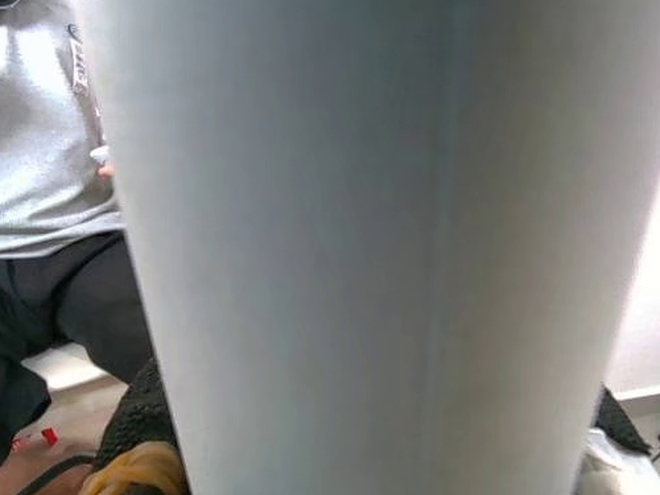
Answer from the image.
**Question:** Calculate the distance from the point at [170, 223] to the point at [78, 203].
[a] 86 centimeters [b] 32 centimeters [c] 141 centimeters [d] 52 centimeters
**Answer:** [a]

**Question:** Not the pixel distance, the real one: how far is the point at [520, 99] from the point at [231, 268]? (Unit: cm) Roughly is fine.
**Answer:** 3 centimeters

**Question:** farther from camera: the point at [520, 99] or the point at [93, 246]?
[a] the point at [93, 246] [b] the point at [520, 99]
**Answer:** [a]

**Question:** Say the depth of the point at [231, 268].
[a] 6 centimeters [b] 3 centimeters [c] 10 centimeters
**Answer:** [a]

**Question:** Find which of the point at [314, 485] and the point at [78, 203] lies farther from the camera.
[a] the point at [314, 485] [b] the point at [78, 203]
**Answer:** [b]

